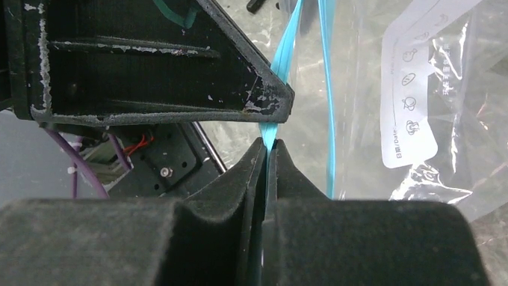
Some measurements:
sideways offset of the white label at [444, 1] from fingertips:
16.5 centimetres to the right
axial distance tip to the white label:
20.2 centimetres
